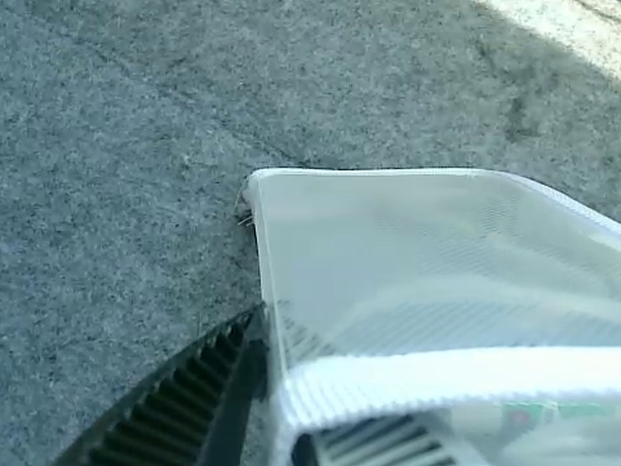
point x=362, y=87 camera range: 12.3 inches.
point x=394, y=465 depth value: 3.2 inches.
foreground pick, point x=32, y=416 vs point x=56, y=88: Point x=32, y=416.
